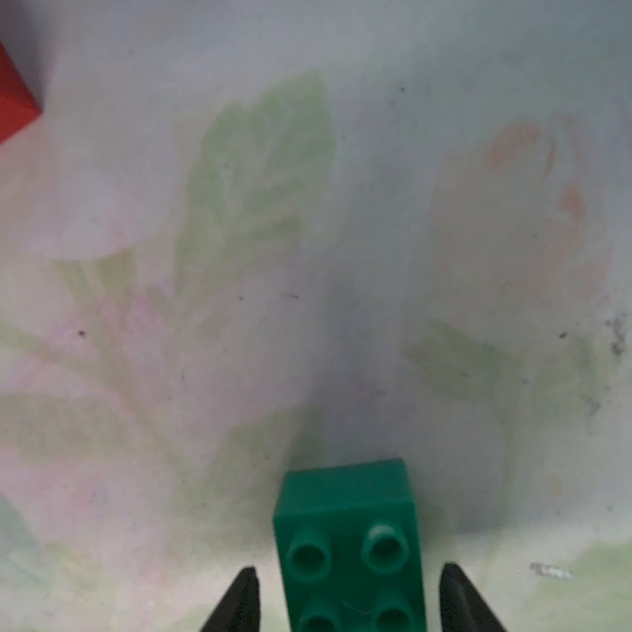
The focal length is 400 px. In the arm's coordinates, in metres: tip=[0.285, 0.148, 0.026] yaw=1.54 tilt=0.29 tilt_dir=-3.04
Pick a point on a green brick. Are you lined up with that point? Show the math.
Green brick: pixel (344, 520)
Spot straight below the gripper: (342, 582)
Error right in the picture: about 0.000 m
Error up in the picture: about 0.019 m
Picture right, in the arm's axes = (cos(yaw), sin(yaw)) = (cos(1.54), sin(1.54)) = (0.031, 1.000)
Picture up, in the arm's axes = (-sin(yaw), cos(yaw)) = (-1.000, 0.031)
Move = error right * picture right + error up * picture up = 0.000 * (0.031, 1.000) + 0.019 * (-1.000, 0.031) = (-0.019, 0.001) m
New position = tip + move = (0.285, 0.148) + (-0.019, 0.001) = (0.266, 0.149) m
Distance to move = sqrt((-0.019)^2 + 0.001^2) = 0.019 m
Lined up (within 0.02 m)? 0.019 < 0.02, so yes
